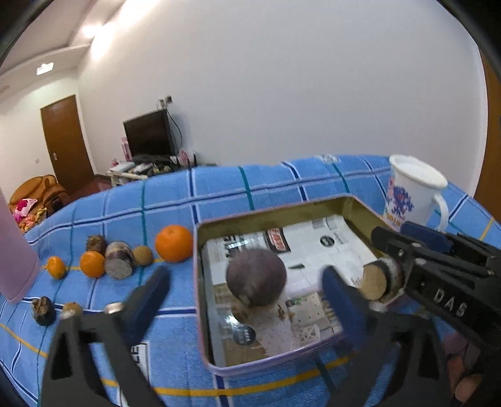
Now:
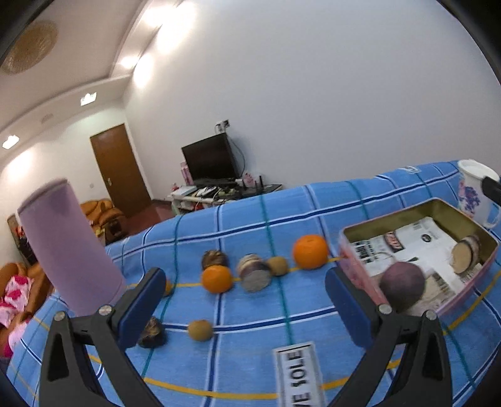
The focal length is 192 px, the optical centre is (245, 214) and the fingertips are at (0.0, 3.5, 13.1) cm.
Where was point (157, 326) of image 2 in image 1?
[46, 306]
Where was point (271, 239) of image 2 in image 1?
[145, 227]
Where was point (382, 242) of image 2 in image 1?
[262, 240]
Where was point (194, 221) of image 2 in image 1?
[88, 204]
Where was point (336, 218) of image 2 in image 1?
[214, 208]
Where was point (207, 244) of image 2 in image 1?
[95, 229]
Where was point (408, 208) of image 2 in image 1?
[305, 204]
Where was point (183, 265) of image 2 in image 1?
[76, 248]
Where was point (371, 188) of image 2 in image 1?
[266, 175]
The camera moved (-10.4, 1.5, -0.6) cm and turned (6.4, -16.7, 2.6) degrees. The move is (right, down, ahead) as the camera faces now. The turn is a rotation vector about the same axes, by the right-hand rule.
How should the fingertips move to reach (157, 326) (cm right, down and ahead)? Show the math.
Same point in image 1: (46, 306)
Lens distortion: too large to triangulate
Depth by eye: about 17.5 cm
Right of the camera: about -10.0 cm
Down from the camera: about 12.8 cm
Offset = (right, down, depth) - fingertips = (-10.0, 12.8, 17.5) - (0.0, 3.5, 13.1) = (-10.0, 9.3, 4.4) cm
If I closed now, would that point be between the fingertips? no
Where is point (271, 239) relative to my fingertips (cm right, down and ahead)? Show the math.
Same point in image 1: (145, 227)
Lens distortion: too large to triangulate
Depth by eye: about 27.9 cm
Right of the camera: about 4.0 cm
Down from the camera: about 3.7 cm
Offset = (right, down, depth) - fingertips = (4.0, 3.7, 27.9) - (0.0, 3.5, 13.1) = (4.0, 0.2, 14.8) cm
If I closed now, would that point be between the fingertips? no
